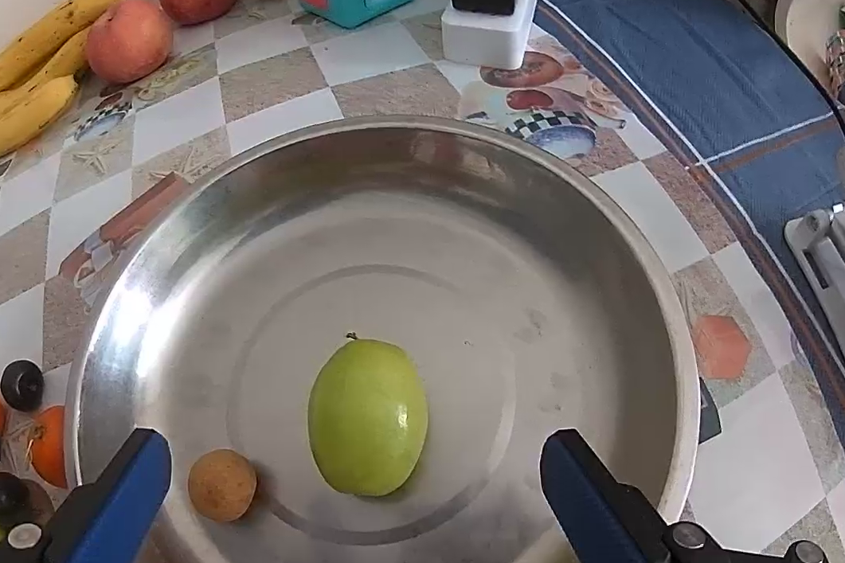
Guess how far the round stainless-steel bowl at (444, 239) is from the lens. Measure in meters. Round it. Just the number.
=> 0.21
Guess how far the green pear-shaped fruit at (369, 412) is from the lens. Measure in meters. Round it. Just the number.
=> 0.15
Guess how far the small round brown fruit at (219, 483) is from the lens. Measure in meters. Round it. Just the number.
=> 0.16
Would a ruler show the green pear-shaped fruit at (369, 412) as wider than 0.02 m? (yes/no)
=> Yes
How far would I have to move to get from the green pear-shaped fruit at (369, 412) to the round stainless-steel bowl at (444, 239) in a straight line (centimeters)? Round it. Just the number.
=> 9
